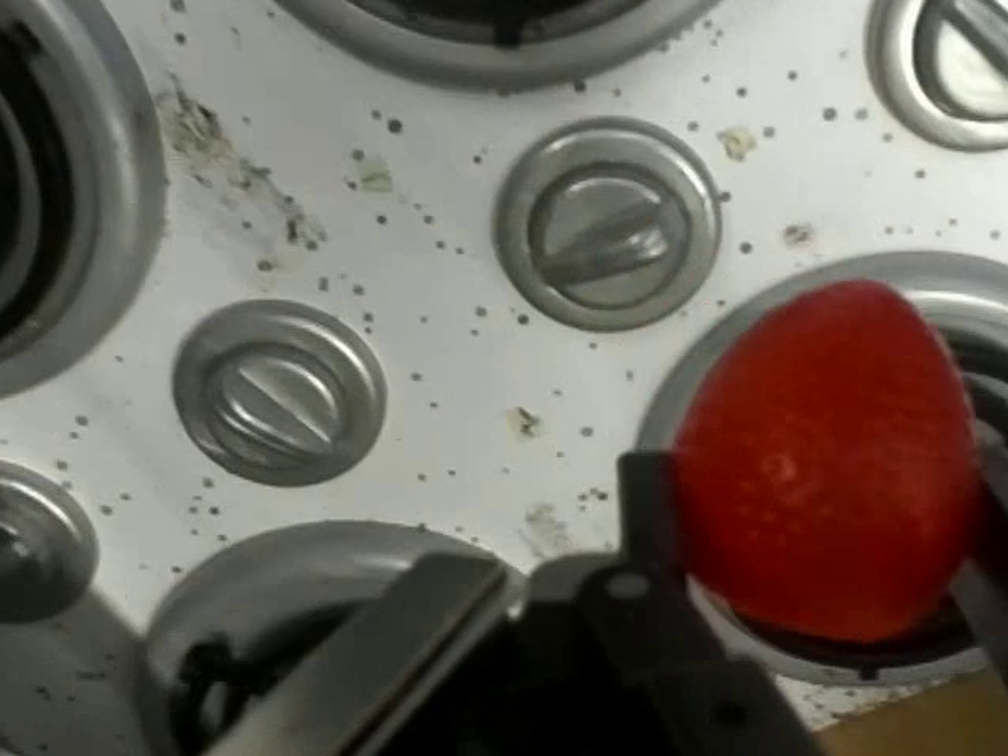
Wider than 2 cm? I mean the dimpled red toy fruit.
Yes.
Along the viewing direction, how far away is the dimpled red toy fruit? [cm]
14.6 cm.
